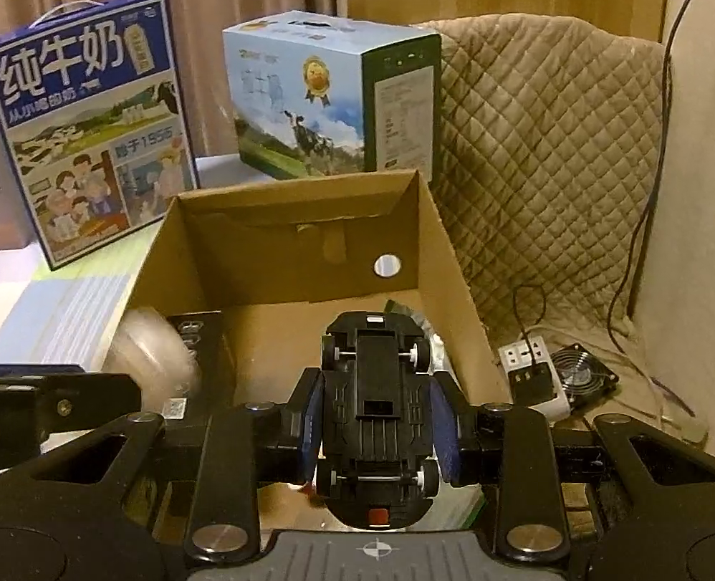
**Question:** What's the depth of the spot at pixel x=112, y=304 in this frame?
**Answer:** That's 20.9 inches.

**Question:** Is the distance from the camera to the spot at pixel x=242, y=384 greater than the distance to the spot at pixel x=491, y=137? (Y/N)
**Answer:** N

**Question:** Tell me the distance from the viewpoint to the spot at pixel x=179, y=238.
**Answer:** Close to 17.2 inches.

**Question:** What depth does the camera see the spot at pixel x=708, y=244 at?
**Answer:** I'd say 26.6 inches.

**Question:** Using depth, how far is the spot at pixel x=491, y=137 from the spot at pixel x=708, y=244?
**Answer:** About 14.6 inches.

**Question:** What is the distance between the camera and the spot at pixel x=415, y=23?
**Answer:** Maybe 26.8 inches.

